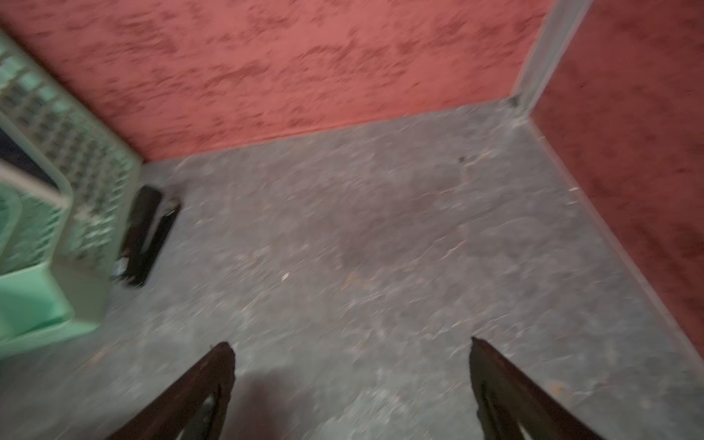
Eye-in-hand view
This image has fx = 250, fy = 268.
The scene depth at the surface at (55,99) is 38.6 cm.
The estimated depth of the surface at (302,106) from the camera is 49.0 cm.
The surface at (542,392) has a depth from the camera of 6.7 cm.
